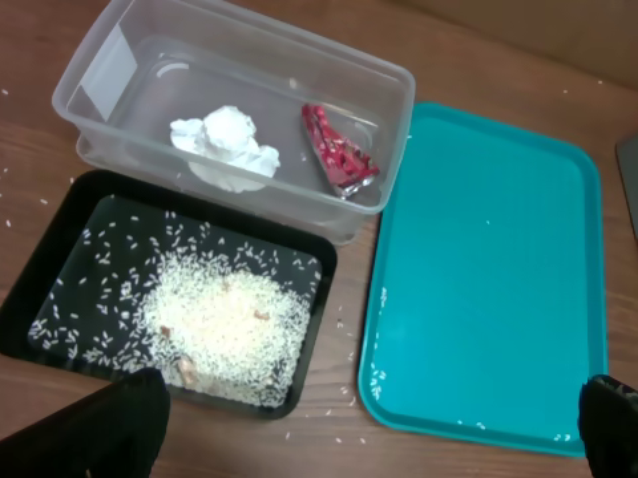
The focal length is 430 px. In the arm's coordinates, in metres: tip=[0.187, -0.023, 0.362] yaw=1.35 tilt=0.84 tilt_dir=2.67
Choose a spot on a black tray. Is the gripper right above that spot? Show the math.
Black tray: at (41, 287)
Going straight down, the gripper lands at: (274, 395)
Error right in the image ≈ -0.221 m
Error up in the image ≈ 0.092 m
Image right, in the arm's axes = (cos(yaw), sin(yaw)) = (cos(1.35), sin(1.35)) = (0.219, 0.976)
Image up, in the arm's axes = (-sin(yaw), cos(yaw)) = (-0.976, 0.219)
Move = error right × image right + error up × image up = -0.221 × (0.219, 0.976) + 0.092 × (-0.976, 0.219) = (-0.138, -0.196) m
Goal = tip + move = (0.187, -0.023) + (-0.138, -0.196) = (0.049, -0.219) m
Distance to move = √((-0.138)² + (-0.196)²) = 0.240 m
Lined up (within 0.02 m)? 0.240 ≥ 0.02, so no
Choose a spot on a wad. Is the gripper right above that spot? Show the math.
Wad: at (226, 140)
Going straight down, the gripper lands at: (274, 395)
Error right in the image ≈ -0.075 m
Error up in the image ≈ 0.258 m
Image right, in the arm's axes = (cos(yaw), sin(yaw)) = (cos(1.35), sin(1.35)) = (0.219, 0.976)
Image up, in the arm's axes = (-sin(yaw), cos(yaw)) = (-0.976, 0.219)
Move = error right × image right + error up × image up = -0.075 × (0.219, 0.976) + 0.258 × (-0.976, 0.219) = (-0.268, -0.017) m
Goal = tip + move = (0.187, -0.023) + (-0.268, -0.017) = (-0.081, -0.040) m
Distance to move = √((-0.268)² + (-0.017)²) = 0.269 m
Lined up (within 0.02 m)? 0.269 ≥ 0.02, so no
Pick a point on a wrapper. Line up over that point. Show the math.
Wrapper: at (336, 152)
Going straight down, the gripper lands at: (274, 395)
Error right in the image ≈ 0.047 m
Error up in the image ≈ 0.273 m
Image right, in the arm's axes = (cos(yaw), sin(yaw)) = (cos(1.35), sin(1.35)) = (0.219, 0.976)
Image up, in the arm's axes = (-sin(yaw), cos(yaw)) = (-0.976, 0.219)
Move = error right × image right + error up × image up = 0.047 × (0.219, 0.976) + 0.273 × (-0.976, 0.219) = (-0.256, 0.106) m
Goal = tip + move = (0.187, -0.023) + (-0.256, 0.106) = (-0.069, 0.083) m
Distance to move = √((-0.256)² + 0.106²) = 0.277 m
Lined up before moving (within 0.02 m)? 0.277 ≥ 0.02, so no
